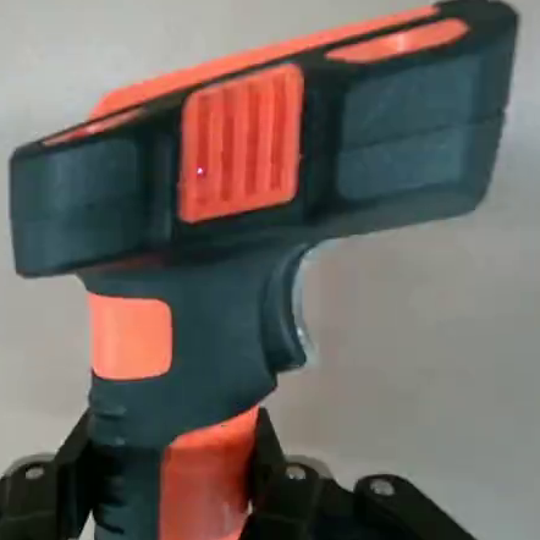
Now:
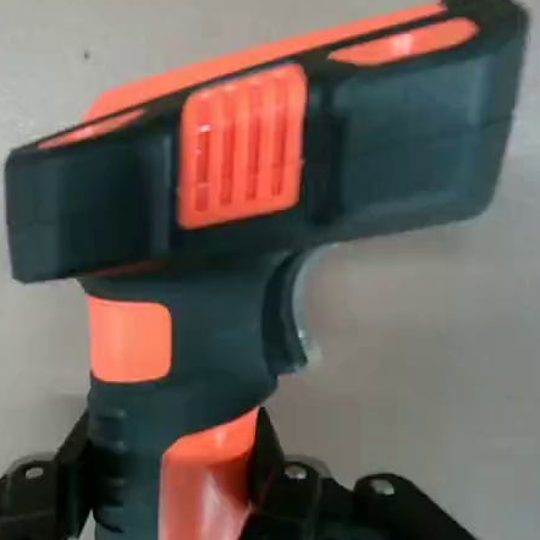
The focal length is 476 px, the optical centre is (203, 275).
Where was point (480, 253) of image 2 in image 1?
[367, 284]
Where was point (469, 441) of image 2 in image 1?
[351, 393]
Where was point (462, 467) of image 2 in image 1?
[345, 407]
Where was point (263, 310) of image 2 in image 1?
moved
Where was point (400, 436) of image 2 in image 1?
[309, 383]
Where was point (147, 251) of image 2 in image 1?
moved
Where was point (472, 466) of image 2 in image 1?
[351, 407]
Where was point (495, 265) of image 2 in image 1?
[375, 293]
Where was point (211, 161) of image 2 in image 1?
moved
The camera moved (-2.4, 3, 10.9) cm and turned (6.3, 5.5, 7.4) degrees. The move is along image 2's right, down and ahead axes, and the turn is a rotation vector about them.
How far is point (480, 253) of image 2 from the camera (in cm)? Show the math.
Same point in image 1: (367, 284)
Lens distortion: small
With the camera's turn undone = (367, 284) rotated by (-6.3, -5.5, -7.4) degrees = (321, 318)
Parallax in x = 321 - 480 = -159 px
Pixels from centre = 321 - 203 = 118 px
Depth = (focal length * move right - pixels from centre * move ahead) / parallax = (476 * (-2.4) - 118 * 10.9) / (-159) = (-1142.4 - 1286.2) / (-159) = -2428.6 / (-159) = 15.3 cm
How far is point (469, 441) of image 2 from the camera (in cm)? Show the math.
Same point in image 1: (351, 393)
Lens distortion: small
With the camera's turn undone = (351, 393) rotated by (-6.3, -5.5, -7.4) degrees = (323, 429)
Parallax in x = 323 - 469 = -146 px
Pixels from centre = 323 - 203 = 120 px
Depth = (focal length * move right - pixels from centre * move ahead) / parallax = (476 * (-2.4) - 120 * 10.9) / (-146) = (-1142.4 - 1308) / (-146) = -2450.4 / (-146) = 16.8 cm
